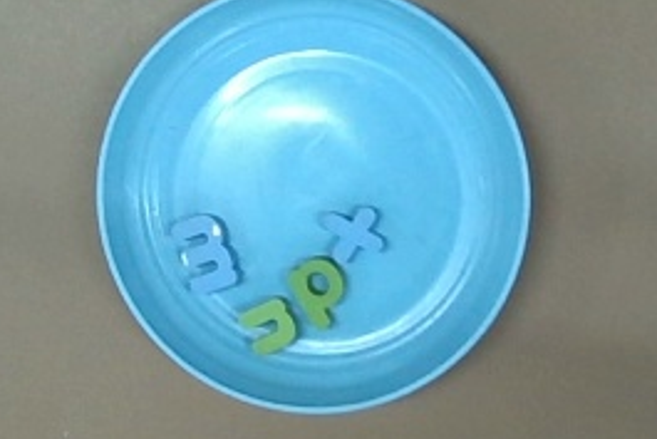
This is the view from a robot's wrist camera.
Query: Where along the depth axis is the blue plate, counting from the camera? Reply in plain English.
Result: The blue plate sits about 46.0 cm away.
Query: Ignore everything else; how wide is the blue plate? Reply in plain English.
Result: Probably around 20.0 cm.
